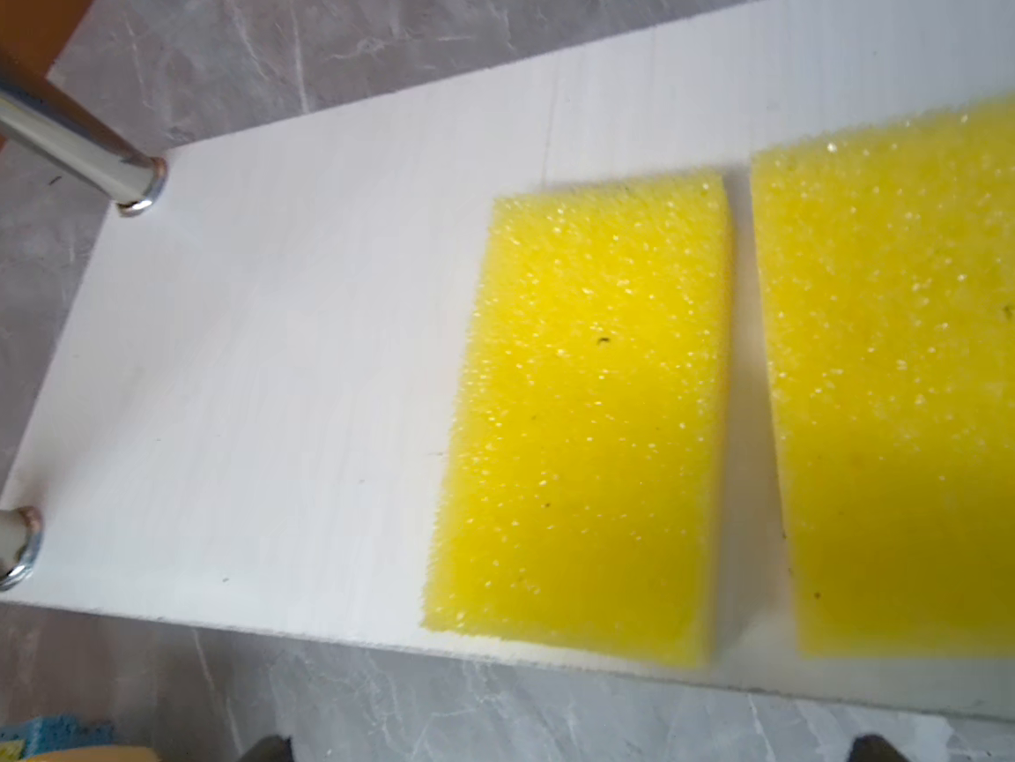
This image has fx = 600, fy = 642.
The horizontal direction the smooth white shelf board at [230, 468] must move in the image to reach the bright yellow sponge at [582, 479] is right.
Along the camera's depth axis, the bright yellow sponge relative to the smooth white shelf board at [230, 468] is closer.
